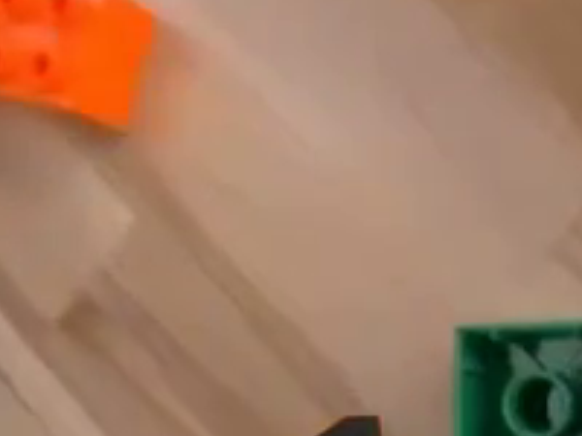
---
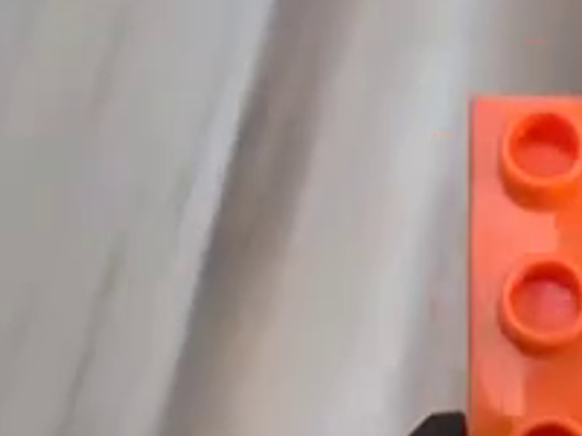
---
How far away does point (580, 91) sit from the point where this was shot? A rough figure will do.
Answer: 20 centimetres
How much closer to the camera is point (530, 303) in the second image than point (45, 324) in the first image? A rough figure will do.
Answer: 17 centimetres
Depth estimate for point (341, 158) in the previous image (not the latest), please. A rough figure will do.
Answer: 23 centimetres
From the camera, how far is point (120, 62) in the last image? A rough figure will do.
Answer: 22 centimetres
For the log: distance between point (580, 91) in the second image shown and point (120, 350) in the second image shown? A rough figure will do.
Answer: 11 centimetres
